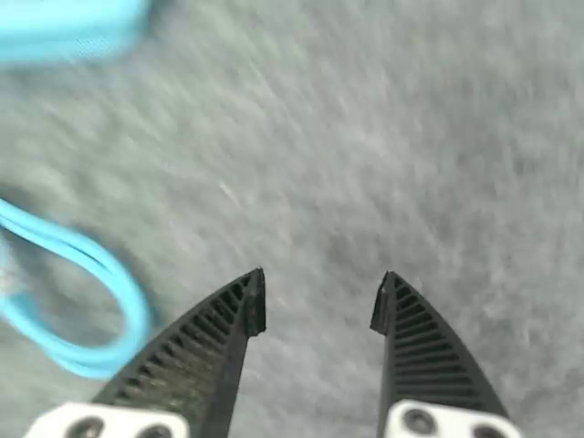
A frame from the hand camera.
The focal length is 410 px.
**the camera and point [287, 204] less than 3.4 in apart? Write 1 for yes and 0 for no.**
0

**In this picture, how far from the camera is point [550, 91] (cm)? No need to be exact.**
20 cm

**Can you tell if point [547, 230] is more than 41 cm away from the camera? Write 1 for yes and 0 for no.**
0

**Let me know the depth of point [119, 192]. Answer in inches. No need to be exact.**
7 in

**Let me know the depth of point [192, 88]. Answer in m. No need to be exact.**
0.18 m

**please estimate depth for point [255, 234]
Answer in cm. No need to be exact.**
18 cm

